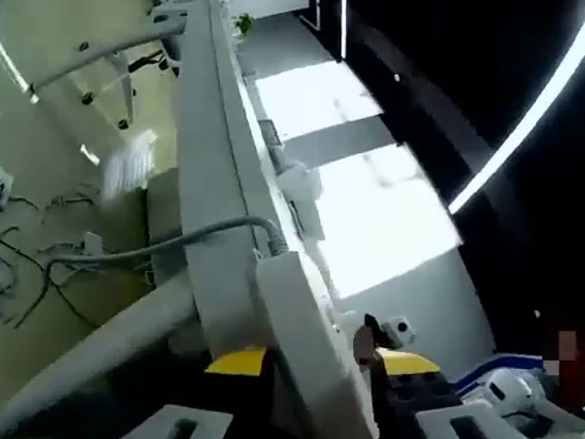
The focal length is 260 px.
Would the spot at pixel column 423, row 226 be more than 5 m from the camera in this shot? (Y/N)

N.

what depth is the spot at pixel column 416, row 280 at
Use m. Leave out the unit.

2.79

How far away from the viewer does the spot at pixel column 470, row 172 sit? Use m. Leave out the unit.

2.38

What's nearer the camera in this picture, the spot at pixel column 530, row 152 or the spot at pixel column 471, row 375?

spot at pixel column 530, row 152

depth from camera for the spot at pixel column 286, row 58
Use m. Leave out the unit.

4.59

